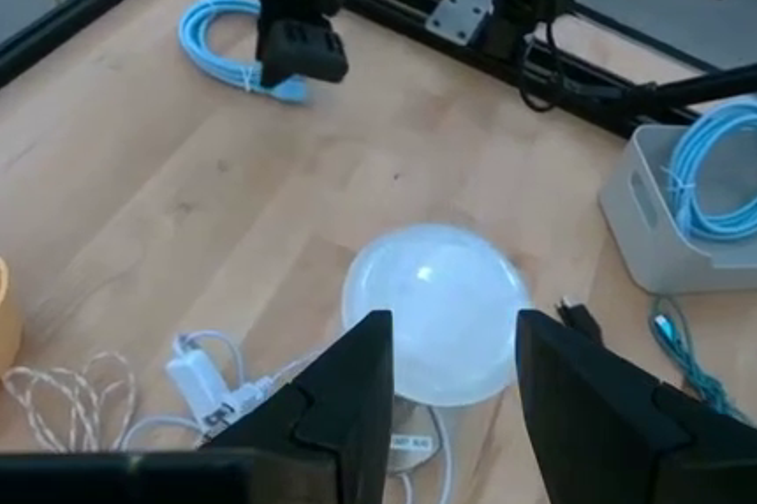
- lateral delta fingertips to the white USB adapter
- 13.1 centimetres left.
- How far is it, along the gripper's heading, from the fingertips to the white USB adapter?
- About 19.5 centimetres.
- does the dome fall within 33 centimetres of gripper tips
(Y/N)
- Y.
